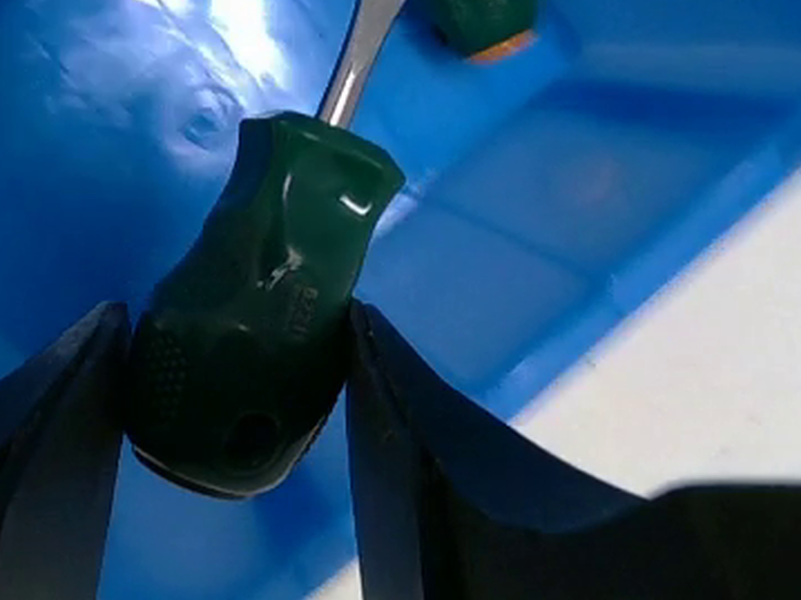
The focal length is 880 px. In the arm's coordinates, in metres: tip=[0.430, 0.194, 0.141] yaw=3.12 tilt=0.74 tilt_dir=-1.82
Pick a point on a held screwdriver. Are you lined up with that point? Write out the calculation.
Held screwdriver: at (264, 282)
Going straight down, the gripper lands at: (238, 322)
Offset right in the image ≈ 0.002 m
Offset up in the image ≈ 0.010 m
Image right, in the arm's axes = (cos(yaw), sin(yaw)) = (cos(3.12), sin(3.12)) = (-1.000, 0.022)
Image up, in the arm's axes = (-sin(yaw), cos(yaw)) = (-0.022, -1.000)
Move = offset right × image right + offset up × image up = 0.002 × (-1.000, 0.022) + 0.010 × (-0.022, -1.000) = (-0.002, -0.010) m
Target = tip + move = (0.430, 0.194) + (-0.002, -0.010) = (0.428, 0.184) m
Length of the move = √((-0.002)² + (-0.010)²) = 0.010 m
Lined up (within 0.02 m)? 0.010 < 0.02, so yes
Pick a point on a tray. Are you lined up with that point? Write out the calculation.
Tray: at (10, 12)
Going straight down, the gripper lands at: (238, 322)
Offset right in the image ≈ -0.045 m
Offset up in the image ≈ 0.058 m
Image right, in the arm's axes = (cos(yaw), sin(yaw)) = (cos(3.12), sin(3.12)) = (-1.000, 0.022)
Image up, in the arm's axes = (-sin(yaw), cos(yaw)) = (-0.022, -1.000)
Move = offset right × image right + offset up × image up = -0.045 × (-1.000, 0.022) + 0.058 × (-0.022, -1.000) = (0.044, -0.059) m
Target = tip + move = (0.430, 0.194) + (0.044, -0.059) = (0.474, 0.135) m
Length of the move = √(0.044² + (-0.059)²) = 0.074 m
Lined up (within 0.02 m)? 0.074 ≥ 0.02, so no
